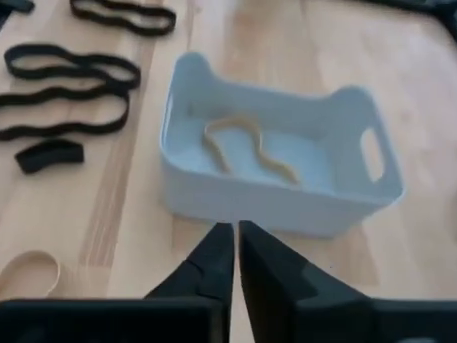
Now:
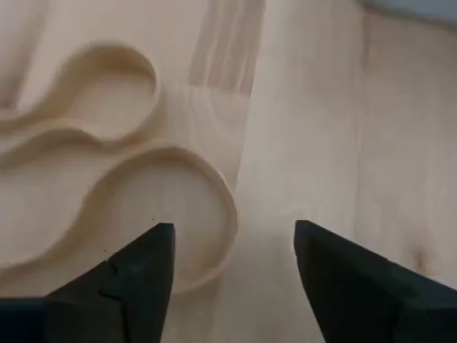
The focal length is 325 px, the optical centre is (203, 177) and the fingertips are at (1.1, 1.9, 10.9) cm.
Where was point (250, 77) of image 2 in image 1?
[111, 257]
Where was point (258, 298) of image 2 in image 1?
out of view
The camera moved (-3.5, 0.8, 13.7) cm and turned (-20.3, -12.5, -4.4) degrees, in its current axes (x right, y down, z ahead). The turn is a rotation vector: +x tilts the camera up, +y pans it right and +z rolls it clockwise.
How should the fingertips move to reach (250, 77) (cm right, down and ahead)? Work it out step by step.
In image 1: (111, 257)
Lens distortion: small
Corrected for the turn = (111, 257) rotated by (20.3, 12.5, 4.4) degrees = (185, 135)
Disparity in x = 185 - 250 = -65 px
Pixels from centre = 185 - 203 = -18 px
Depth = (focal length * move right - pixels from centre * move ahead) / disparity = (325 * (-3.5) - (-18) * 13.7) / (-65) = (-1137.5 - (-246.6)) / (-65) = -890.9 / (-65) = 13.7 cm
Right of the camera = (x - centre x) * depth / focal length = (250 - 203) * 13.7 / 325 = 2.0 cm
Down from the camera = (y - centre y) * depth / focal length = (77 - 177) * 13.7 / 325 = -4.2 cm
Offset = (right, down, depth) - fingertips = (2.0, -4.2, 13.7) - (1.1, 1.9, 10.9) = (0.9, -6.1, 2.8) cm
Is that point where the fingertips would close? no
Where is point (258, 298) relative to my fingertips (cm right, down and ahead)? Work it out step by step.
In image 1: out of view, so can't triangulate
Depth ~ 11.6 cm
Right of the camera = (x - centre x) * depth / focal length = (258 - 203) * 11.6 / 325 = 2.0 cm
Down from the camera = (y - centre y) * depth / focal length = (298 - 177) * 11.6 / 325 = 4.3 cm
Offset = (right, down, depth) - fingertips = (2.0, 4.3, 11.6) - (1.1, 1.9, 10.9) = (0.9, 2.4, 0.7) cm
Is that point where the fingertips would close? no
